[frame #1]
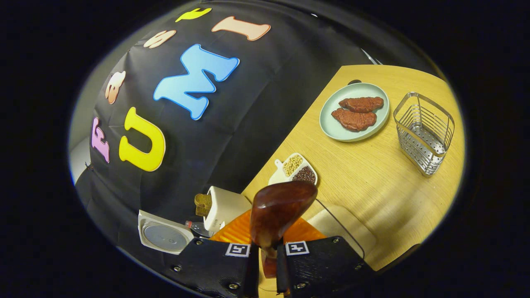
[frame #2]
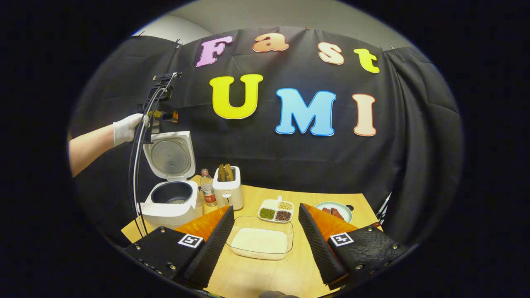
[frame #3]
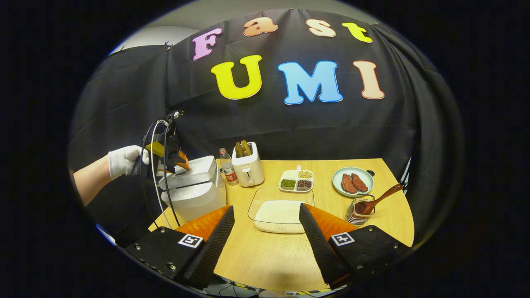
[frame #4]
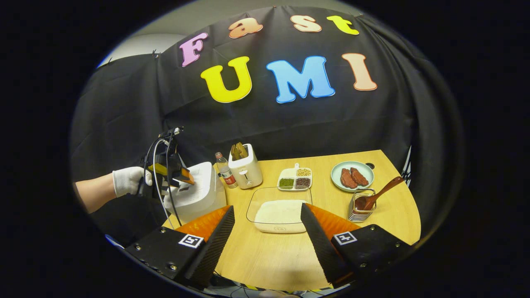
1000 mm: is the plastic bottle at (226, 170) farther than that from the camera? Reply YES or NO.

NO

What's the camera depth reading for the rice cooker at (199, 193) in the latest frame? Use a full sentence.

The depth at the rice cooker at (199, 193) in the latest frame is 413 mm.

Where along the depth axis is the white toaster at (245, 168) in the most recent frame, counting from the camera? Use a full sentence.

The range from the camera to the white toaster at (245, 168) in the most recent frame is 544 mm.

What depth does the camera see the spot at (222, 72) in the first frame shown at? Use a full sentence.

The spot at (222, 72) in the first frame shown has a depth from the camera of 443 mm.

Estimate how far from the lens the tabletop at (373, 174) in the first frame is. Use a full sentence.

The distance from the camera to the tabletop at (373, 174) in the first frame is 186 mm.

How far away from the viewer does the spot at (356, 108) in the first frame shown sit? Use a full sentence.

Relative to the camera, the spot at (356, 108) in the first frame shown sits at a depth of 249 mm.

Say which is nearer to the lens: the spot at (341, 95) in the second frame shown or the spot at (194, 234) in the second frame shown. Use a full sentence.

For the spot at (341, 95) in the second frame shown versus the spot at (194, 234) in the second frame shown, closer to the camera is the spot at (194, 234) in the second frame shown.

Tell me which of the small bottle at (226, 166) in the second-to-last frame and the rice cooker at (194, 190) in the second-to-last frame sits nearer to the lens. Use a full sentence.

Depth-wise, of the small bottle at (226, 166) in the second-to-last frame and the rice cooker at (194, 190) in the second-to-last frame, the nearer is the rice cooker.

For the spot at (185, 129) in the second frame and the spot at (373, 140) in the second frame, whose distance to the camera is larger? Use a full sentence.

Between the spot at (185, 129) in the second frame and the spot at (373, 140) in the second frame, the more distant from the lens is the spot at (185, 129) in the second frame.

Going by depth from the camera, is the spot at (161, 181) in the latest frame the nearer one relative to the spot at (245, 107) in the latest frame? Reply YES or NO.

YES

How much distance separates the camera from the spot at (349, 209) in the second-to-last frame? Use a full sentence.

The distance between the lens and the spot at (349, 209) in the second-to-last frame is 339 mm.

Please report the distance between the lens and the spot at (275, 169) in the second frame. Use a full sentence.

From where the picture was taken, the spot at (275, 169) in the second frame is about 805 mm away.

